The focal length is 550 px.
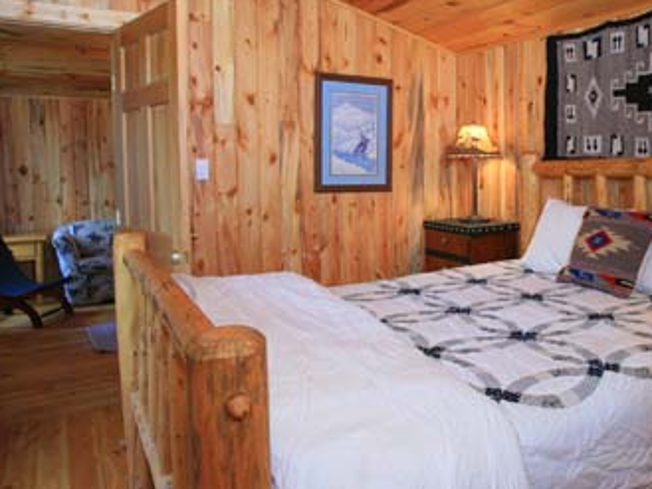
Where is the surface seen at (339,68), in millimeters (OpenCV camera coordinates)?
(103, -1177, 3637)

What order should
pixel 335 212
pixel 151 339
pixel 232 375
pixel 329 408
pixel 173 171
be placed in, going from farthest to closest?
pixel 335 212 → pixel 173 171 → pixel 151 339 → pixel 329 408 → pixel 232 375

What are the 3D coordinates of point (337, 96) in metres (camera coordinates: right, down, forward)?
(0.09, -0.99, 3.64)

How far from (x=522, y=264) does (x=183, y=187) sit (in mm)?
1717

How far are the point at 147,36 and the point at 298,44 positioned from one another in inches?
45.4

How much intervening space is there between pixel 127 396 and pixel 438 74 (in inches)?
112

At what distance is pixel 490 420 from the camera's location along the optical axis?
1226 millimetres

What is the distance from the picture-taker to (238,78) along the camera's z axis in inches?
134

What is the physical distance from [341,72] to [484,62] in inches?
39.3

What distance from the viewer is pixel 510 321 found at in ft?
6.37

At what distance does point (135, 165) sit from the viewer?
2.99 m

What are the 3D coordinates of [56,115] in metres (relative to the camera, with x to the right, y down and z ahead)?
(-2.69, -1.34, 6.10)

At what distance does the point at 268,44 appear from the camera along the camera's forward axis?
136 inches

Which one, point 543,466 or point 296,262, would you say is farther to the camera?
point 296,262

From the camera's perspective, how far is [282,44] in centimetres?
348

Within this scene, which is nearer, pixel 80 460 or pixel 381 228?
pixel 80 460

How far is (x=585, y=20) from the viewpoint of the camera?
283cm

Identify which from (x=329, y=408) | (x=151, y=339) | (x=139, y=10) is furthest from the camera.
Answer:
(x=139, y=10)

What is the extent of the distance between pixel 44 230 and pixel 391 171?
4.02 meters

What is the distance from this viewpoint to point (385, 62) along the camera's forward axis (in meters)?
3.74

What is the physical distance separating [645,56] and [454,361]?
202 cm

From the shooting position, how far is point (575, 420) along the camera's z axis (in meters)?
1.33
